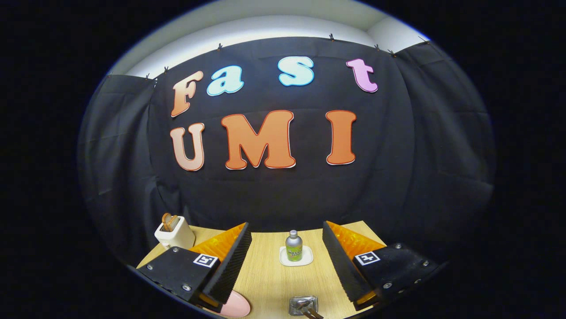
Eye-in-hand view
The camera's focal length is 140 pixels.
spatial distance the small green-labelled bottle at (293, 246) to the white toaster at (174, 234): 48.2 centimeters
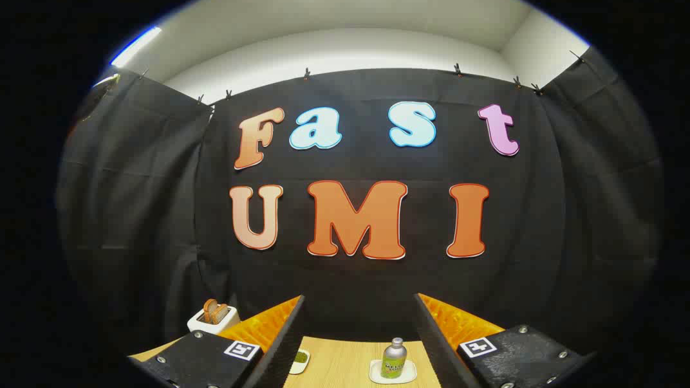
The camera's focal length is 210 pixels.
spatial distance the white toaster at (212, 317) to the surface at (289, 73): 126.5 centimeters
